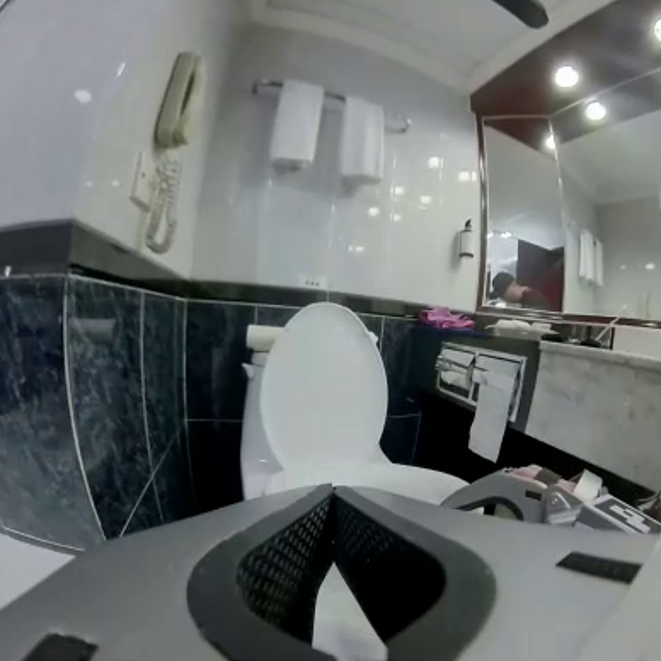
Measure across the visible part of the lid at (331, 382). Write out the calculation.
Real span ≈ 34.8 cm
Opposite edges: (261, 388), (385, 379)
Apparent span = sqrt((385 - 261)^2 + (388 - 379)^2) = 124 px
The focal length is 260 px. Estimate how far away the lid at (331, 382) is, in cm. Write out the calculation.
Depth = focal length * real span / apparent span = 260 * 34.8 / 124 = 73.0 cm
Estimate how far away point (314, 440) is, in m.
0.670
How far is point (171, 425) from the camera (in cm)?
63.8
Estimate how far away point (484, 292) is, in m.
1.062
